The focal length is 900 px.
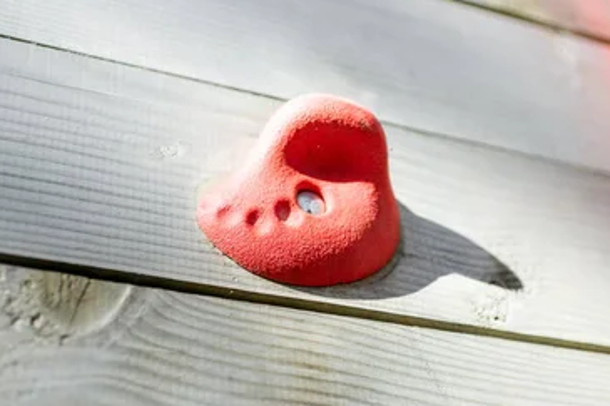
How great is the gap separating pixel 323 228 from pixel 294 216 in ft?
0.07

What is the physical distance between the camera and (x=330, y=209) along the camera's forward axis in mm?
606

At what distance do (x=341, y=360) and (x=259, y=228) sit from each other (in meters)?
0.10

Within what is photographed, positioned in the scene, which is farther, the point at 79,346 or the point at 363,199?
the point at 363,199

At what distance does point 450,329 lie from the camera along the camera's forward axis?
611mm

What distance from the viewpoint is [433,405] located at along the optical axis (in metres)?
0.57

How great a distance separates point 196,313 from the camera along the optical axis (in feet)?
1.80

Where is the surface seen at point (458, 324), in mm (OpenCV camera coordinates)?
(105, 83, 616)

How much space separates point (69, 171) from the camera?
1.89 ft

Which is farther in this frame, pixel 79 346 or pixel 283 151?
pixel 283 151

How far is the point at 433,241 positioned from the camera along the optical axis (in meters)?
0.66

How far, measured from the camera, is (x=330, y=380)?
56 cm

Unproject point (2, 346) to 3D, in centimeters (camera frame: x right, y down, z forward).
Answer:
(-16, 8, 50)

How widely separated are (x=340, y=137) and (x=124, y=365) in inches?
8.3

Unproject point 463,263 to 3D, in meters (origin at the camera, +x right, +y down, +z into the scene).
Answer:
(0.12, 0.04, 0.66)

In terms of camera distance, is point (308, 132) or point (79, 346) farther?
point (308, 132)

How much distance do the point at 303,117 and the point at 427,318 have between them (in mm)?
159

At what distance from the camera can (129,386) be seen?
51 cm

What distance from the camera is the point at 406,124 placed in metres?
0.72

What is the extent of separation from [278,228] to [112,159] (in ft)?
0.39

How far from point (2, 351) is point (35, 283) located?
0.15 feet
